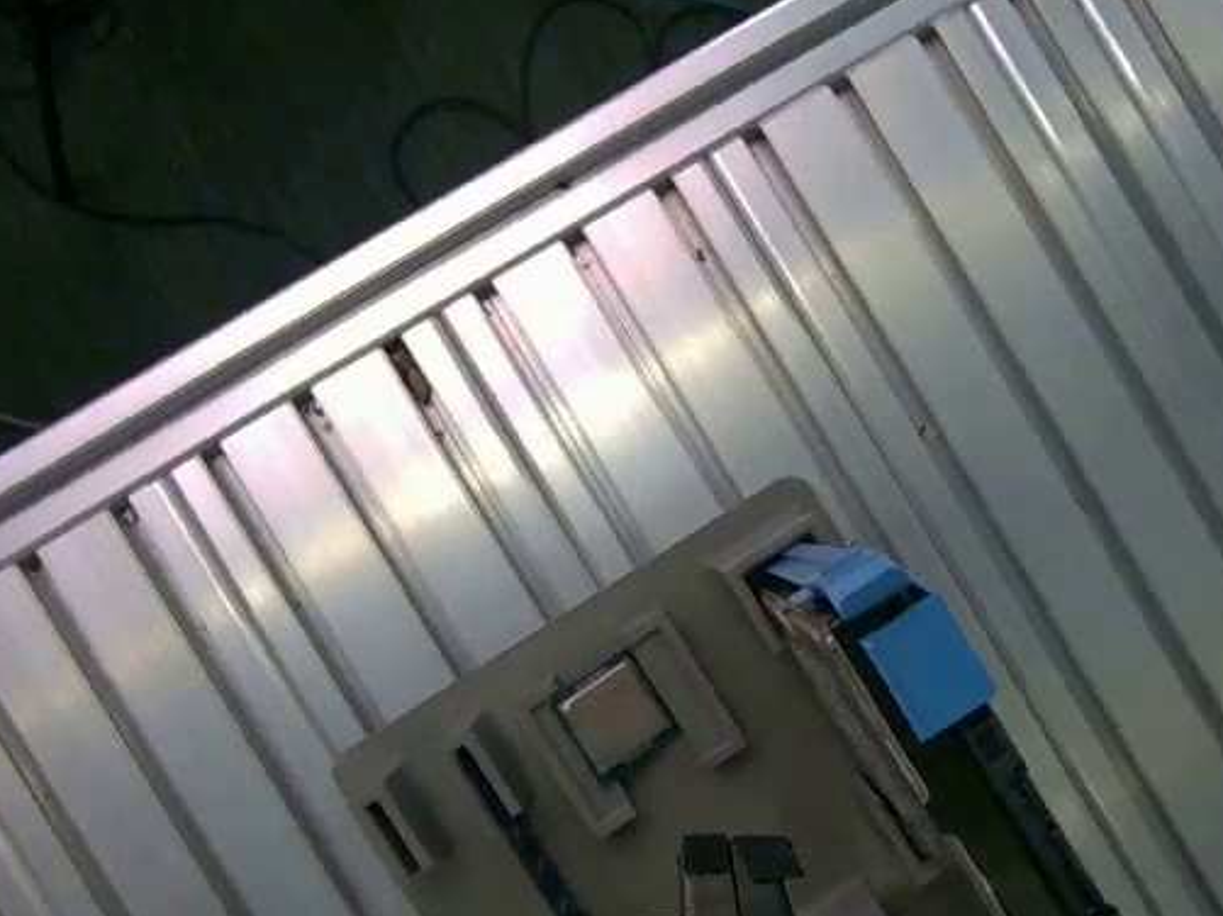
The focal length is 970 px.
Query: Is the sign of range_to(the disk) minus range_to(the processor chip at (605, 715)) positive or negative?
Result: negative
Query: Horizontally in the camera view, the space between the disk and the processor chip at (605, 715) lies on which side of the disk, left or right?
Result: left
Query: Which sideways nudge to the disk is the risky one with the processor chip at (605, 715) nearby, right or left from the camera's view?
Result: left
